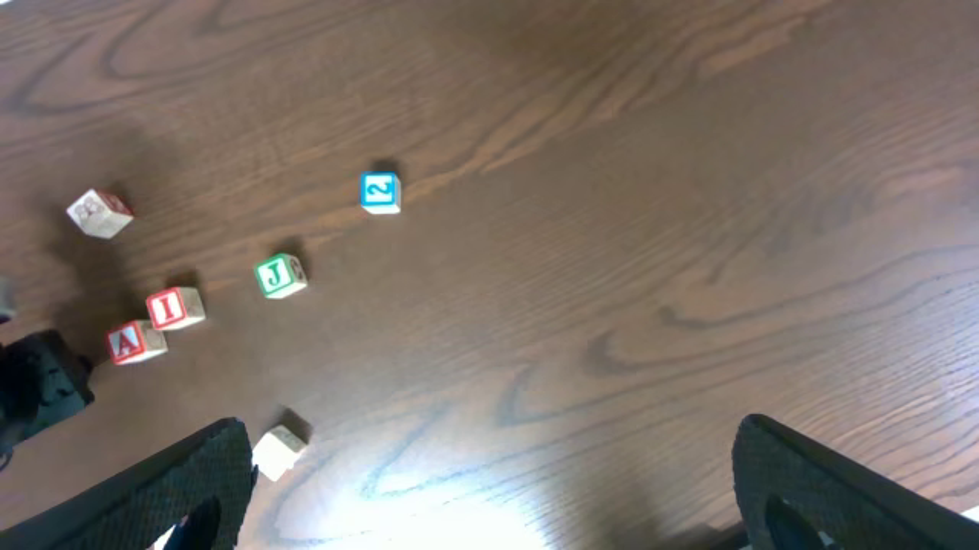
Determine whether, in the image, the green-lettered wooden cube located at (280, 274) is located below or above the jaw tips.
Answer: In the image, the green-lettered wooden cube located at (280, 274) is above the jaw tips.
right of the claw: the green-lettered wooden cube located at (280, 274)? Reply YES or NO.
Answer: NO
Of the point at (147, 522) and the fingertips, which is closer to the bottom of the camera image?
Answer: The point at (147, 522) is closer to the bottom edge than the fingertips.
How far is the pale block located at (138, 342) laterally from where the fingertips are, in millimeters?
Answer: 301 millimeters to the left, approximately.
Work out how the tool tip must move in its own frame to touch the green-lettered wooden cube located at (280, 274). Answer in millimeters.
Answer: Go 179 millimeters to the left, 108 millimeters down and 316 millimeters forward.
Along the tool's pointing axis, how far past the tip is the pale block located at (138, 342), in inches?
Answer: Around 11.3 inches to go.
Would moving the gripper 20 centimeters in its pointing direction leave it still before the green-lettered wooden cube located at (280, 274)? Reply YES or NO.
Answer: YES
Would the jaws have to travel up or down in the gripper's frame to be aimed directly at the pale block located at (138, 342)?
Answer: To aim directly at the pale block located at (138, 342), the end effector must shift, in its own frame, down.
